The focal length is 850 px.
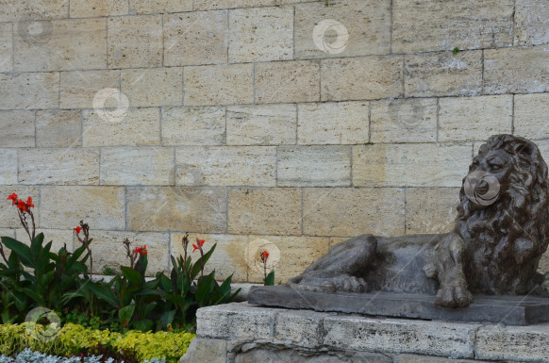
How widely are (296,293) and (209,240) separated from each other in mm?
2500

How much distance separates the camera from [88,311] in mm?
7155

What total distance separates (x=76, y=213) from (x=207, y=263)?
1.47 meters

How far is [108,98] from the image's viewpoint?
8.25 m

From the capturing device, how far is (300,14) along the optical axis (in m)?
7.51

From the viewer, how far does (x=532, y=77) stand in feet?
21.6

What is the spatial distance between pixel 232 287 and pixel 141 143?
166 centimetres

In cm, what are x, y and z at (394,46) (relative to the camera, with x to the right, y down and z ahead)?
(102, -114, 714)

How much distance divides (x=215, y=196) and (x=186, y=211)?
33cm

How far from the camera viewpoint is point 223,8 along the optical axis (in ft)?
25.7

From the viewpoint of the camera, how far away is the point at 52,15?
854 centimetres

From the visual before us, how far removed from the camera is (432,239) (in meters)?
5.53

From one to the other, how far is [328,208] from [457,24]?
1.89 meters

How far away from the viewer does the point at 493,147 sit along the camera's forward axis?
5229 mm

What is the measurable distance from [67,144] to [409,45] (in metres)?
3.51

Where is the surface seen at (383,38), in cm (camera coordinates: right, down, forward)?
(93, -122, 718)

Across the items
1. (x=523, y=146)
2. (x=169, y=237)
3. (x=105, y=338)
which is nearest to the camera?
(x=523, y=146)

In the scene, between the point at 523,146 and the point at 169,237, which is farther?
the point at 169,237

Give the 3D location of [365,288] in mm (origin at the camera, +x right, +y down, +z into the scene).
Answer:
(591, 693, 5465)

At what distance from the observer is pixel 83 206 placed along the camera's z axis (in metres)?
8.34

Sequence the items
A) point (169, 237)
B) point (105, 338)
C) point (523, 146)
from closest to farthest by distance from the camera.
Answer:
point (523, 146) < point (105, 338) < point (169, 237)

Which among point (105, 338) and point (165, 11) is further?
point (165, 11)

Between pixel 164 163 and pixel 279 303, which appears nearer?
pixel 279 303
